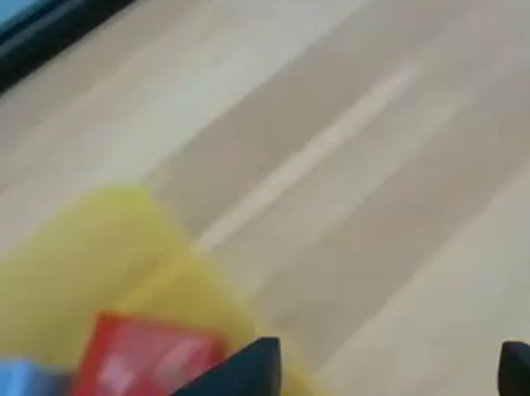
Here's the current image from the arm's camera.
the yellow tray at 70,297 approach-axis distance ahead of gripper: 15 centimeters.
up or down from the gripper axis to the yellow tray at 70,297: Down.
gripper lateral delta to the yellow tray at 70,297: 15 centimeters left.
